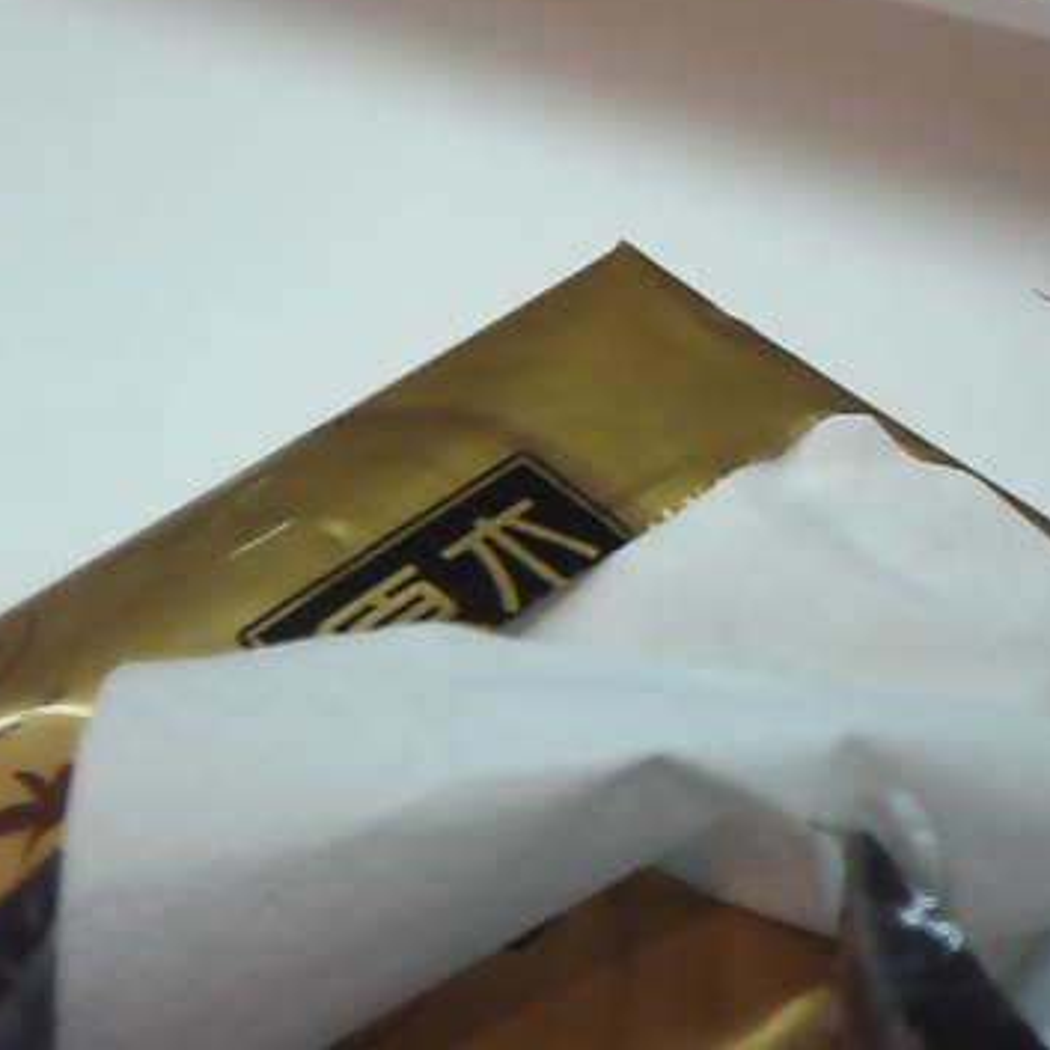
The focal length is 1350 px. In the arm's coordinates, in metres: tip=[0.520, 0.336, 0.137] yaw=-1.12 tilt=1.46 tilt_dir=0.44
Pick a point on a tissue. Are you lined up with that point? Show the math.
Tissue: pixel (623, 765)
Where the gripper would land, going straight down: (482, 880)
Error right in the picture ≈ 0.010 m
Error up in the picture ≈ 0.011 m
Picture right, in the arm's axes = (cos(yaw), sin(yaw)) = (cos(-1.12), sin(-1.12)) = (0.436, -0.900)
Picture up, in the arm's axes = (-sin(yaw), cos(yaw)) = (0.900, 0.436)
Move = error right · picture right + error up · picture up = 0.010 · (0.436, -0.900) + 0.011 · (0.900, 0.436) = (0.014, -0.004) m
Target = tip + move = (0.520, 0.336) + (0.014, -0.004) = (0.534, 0.332) m
Length of the move = √(0.014² + (-0.004)²) = 0.015 m
Lined up (within 0.02 m)? 0.015 < 0.02, so yes
